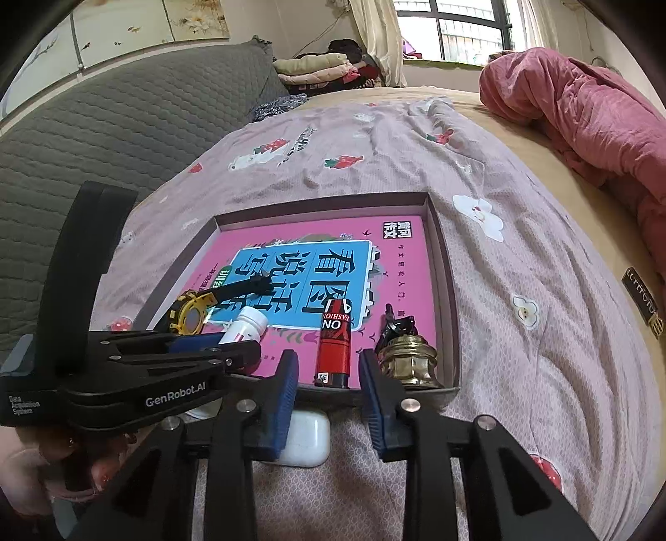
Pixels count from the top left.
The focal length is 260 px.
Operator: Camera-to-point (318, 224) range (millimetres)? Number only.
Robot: 312
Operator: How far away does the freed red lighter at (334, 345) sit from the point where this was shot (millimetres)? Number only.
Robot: 178
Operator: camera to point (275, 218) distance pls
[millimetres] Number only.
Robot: 330
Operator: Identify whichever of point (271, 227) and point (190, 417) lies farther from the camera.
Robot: point (271, 227)
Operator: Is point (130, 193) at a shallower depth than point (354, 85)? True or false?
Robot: True
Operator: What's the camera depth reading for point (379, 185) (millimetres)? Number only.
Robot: 358
